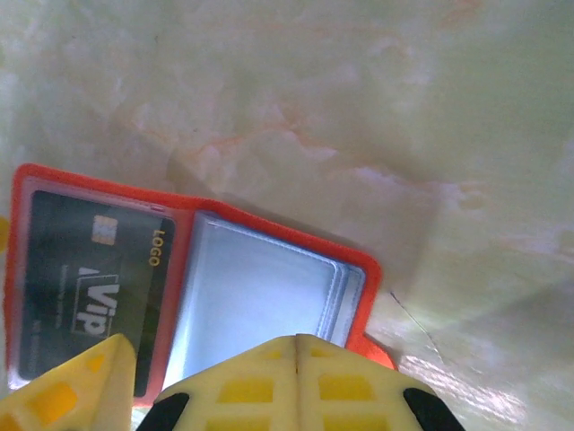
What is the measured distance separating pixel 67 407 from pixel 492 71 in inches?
6.13

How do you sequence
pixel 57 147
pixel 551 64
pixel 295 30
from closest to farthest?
pixel 551 64 < pixel 295 30 < pixel 57 147

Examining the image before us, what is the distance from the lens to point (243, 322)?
0.453ft

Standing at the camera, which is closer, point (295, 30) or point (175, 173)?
point (295, 30)

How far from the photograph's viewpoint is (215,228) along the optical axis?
0.447 feet

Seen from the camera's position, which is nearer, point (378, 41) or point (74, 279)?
point (378, 41)

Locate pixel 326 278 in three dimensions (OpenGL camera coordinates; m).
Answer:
(0.013, -0.023, -0.127)

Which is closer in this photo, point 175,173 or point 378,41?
point 378,41

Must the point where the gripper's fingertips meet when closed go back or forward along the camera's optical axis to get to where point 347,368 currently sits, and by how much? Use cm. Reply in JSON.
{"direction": "back", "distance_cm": 2.1}

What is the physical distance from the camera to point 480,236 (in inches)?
4.33

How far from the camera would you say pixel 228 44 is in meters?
0.135

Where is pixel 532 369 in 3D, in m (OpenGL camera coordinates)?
(0.076, -0.048, -0.109)

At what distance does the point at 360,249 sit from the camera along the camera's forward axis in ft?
0.411

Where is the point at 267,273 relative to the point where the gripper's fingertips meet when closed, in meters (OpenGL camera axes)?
(-0.010, 0.015, -0.040)

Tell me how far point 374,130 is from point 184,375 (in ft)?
0.418

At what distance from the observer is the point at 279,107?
130 mm

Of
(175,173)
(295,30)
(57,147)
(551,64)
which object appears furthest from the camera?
(57,147)

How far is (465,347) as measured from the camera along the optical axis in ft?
0.379

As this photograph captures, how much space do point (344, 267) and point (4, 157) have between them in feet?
0.670

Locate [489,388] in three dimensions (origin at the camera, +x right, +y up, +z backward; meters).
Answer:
(0.066, -0.057, -0.114)

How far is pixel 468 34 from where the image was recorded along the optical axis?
0.104 m

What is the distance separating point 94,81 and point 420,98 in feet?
0.482

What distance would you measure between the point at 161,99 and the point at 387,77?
95mm

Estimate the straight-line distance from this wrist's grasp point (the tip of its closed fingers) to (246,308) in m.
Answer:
0.048

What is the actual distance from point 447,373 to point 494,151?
0.247ft

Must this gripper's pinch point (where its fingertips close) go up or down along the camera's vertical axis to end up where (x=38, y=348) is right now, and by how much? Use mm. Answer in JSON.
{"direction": "down", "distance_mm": 19}

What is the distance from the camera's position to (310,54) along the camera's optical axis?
124 mm
